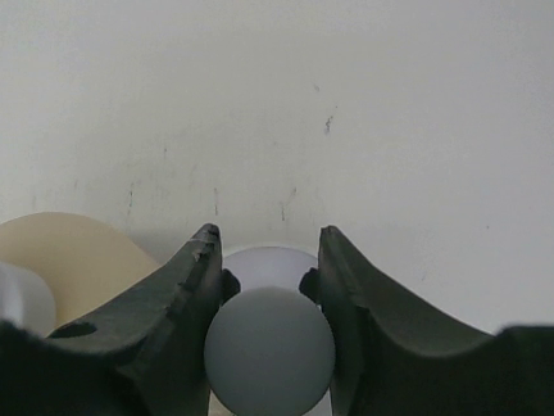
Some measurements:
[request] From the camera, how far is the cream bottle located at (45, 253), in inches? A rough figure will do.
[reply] ~6 inches
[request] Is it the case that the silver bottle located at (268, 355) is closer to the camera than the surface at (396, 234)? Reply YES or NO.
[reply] YES
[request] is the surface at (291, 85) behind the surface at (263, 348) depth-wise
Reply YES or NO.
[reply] YES
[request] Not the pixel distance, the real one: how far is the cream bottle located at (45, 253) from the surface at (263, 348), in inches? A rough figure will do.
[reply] ~3 inches
